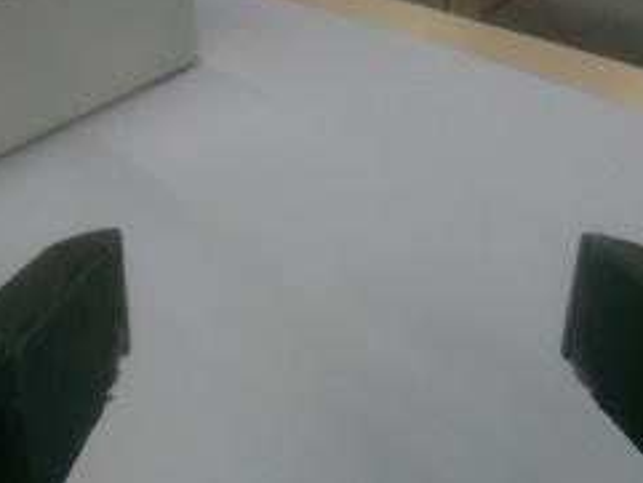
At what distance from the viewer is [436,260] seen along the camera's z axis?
11.25 inches

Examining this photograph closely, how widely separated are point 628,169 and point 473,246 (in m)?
0.111

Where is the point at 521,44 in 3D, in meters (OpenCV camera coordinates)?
(0.164, -0.162, 0.477)

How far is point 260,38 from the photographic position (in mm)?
457

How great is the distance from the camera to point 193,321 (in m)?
0.264

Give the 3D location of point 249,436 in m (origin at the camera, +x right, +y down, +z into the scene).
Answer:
(-0.028, 0.075, 0.225)

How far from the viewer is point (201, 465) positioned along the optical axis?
217 mm

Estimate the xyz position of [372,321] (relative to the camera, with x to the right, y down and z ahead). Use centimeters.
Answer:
(2.2, 3.5, 26.1)

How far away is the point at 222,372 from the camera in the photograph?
0.245 meters

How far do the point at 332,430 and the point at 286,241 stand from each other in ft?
0.344

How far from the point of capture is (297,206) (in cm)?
31.6

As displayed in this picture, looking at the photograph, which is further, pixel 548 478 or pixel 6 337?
pixel 548 478

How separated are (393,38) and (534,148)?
0.534 feet

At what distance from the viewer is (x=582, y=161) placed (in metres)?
0.336

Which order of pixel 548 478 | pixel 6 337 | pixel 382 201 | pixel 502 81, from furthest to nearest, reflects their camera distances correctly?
pixel 502 81 > pixel 382 201 > pixel 548 478 > pixel 6 337

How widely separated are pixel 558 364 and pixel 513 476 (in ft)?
0.177

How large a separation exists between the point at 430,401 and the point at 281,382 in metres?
0.060

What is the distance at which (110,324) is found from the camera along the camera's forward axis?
8.7cm

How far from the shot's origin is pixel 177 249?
296 millimetres

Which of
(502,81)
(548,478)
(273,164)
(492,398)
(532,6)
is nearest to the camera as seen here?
(548,478)

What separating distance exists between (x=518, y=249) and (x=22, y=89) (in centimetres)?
29.9

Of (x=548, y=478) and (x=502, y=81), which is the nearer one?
(x=548, y=478)

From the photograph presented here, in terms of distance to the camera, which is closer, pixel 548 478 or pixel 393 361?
pixel 548 478
